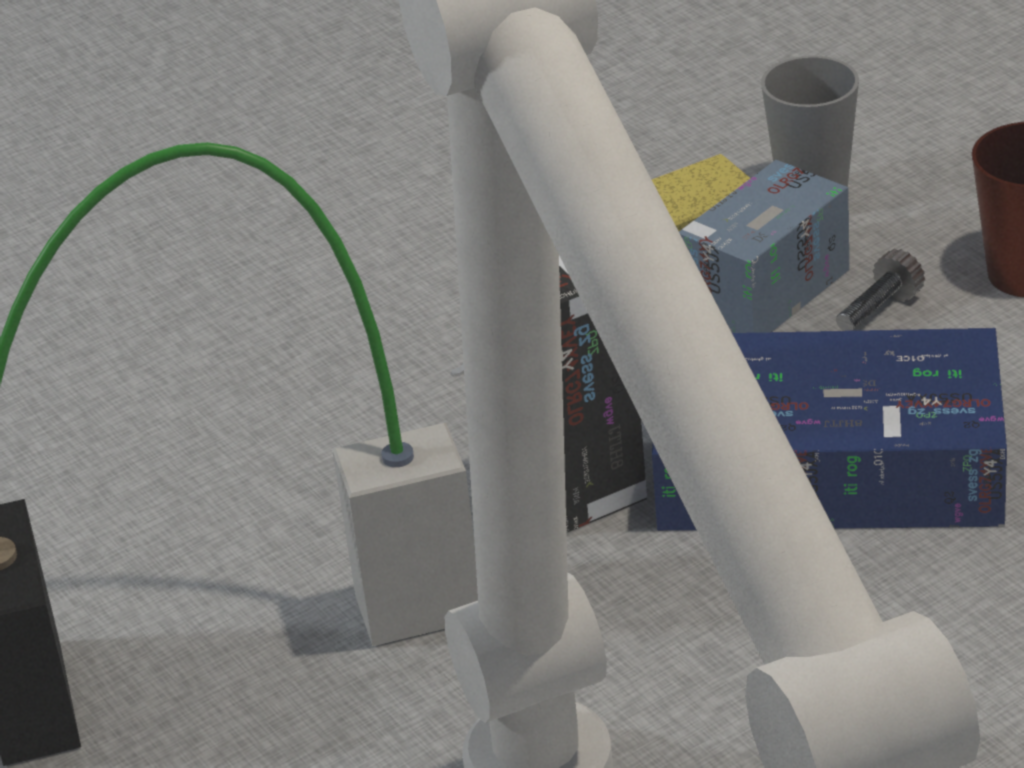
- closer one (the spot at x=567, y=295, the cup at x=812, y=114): The spot at x=567, y=295.
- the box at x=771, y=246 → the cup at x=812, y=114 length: 0.14 metres.
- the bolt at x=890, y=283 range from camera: 2.11 metres.
